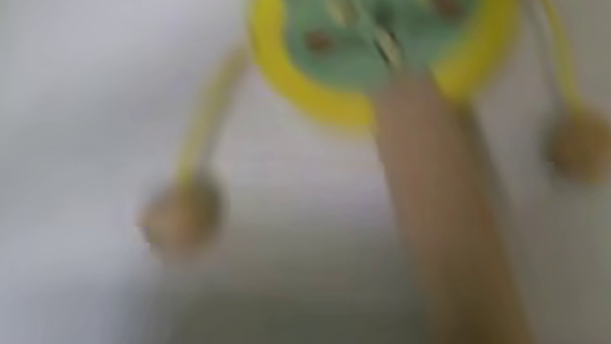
Point (170, 86): less than 35 cm from camera? Answer: yes
What is the depth value of point (516, 324)? Answer: Looks like 10.8 cm.
Depth to the rattle drum seen at (383, 21), please. Answer: It's roughly 13.5 cm from the lens.
So how far away from us is point (229, 13) in this picture? Answer: 14.8 cm.
What distance separates point (259, 29) from the camera? Answer: The depth is 14.3 cm.
